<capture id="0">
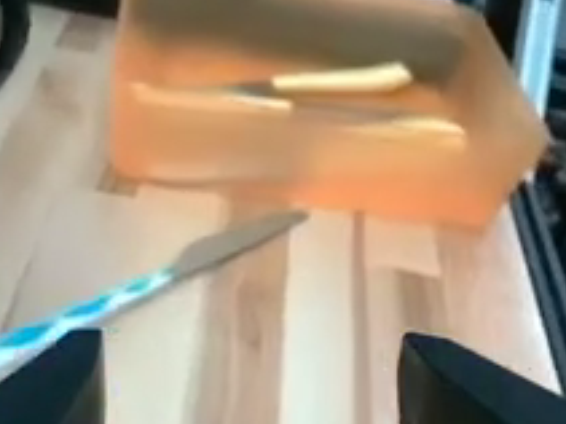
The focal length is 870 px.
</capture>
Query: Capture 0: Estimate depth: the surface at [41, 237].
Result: Roughly 44.9 cm.
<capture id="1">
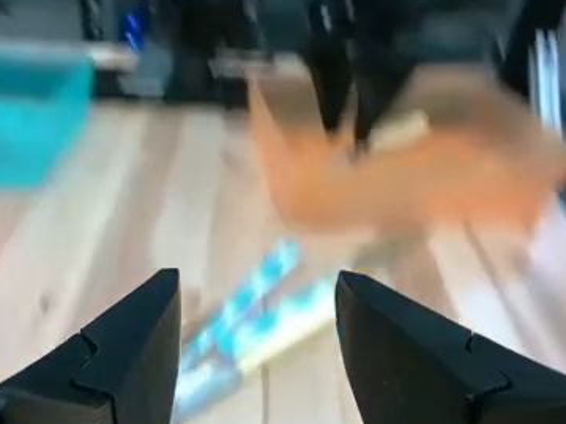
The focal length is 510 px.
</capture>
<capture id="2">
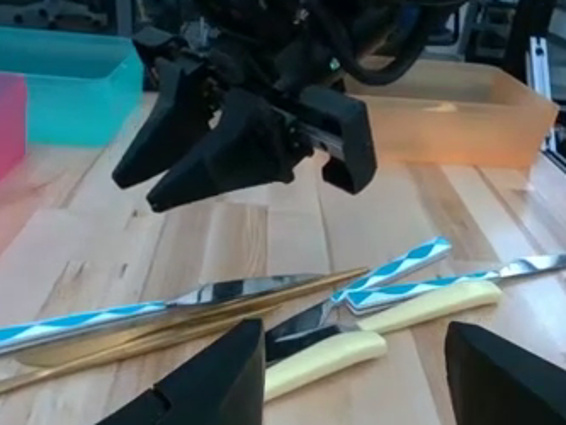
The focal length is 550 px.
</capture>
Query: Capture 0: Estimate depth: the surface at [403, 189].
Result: Roughly 52.3 cm.
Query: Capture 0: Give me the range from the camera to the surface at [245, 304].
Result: Roughly 44.7 cm.
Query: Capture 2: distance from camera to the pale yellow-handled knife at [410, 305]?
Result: Roughly 32.9 cm.
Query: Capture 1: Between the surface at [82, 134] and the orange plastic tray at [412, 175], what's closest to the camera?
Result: The orange plastic tray at [412, 175].
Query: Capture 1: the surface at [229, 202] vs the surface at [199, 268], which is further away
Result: The surface at [229, 202].
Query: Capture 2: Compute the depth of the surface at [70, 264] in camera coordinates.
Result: Roughly 35.6 cm.
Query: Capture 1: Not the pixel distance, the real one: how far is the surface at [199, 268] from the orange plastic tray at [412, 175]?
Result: Roughly 18.5 cm.
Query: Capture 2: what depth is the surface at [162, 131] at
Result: Roughly 31.2 cm.
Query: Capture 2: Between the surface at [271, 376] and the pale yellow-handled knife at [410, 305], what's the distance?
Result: Roughly 10.7 cm.
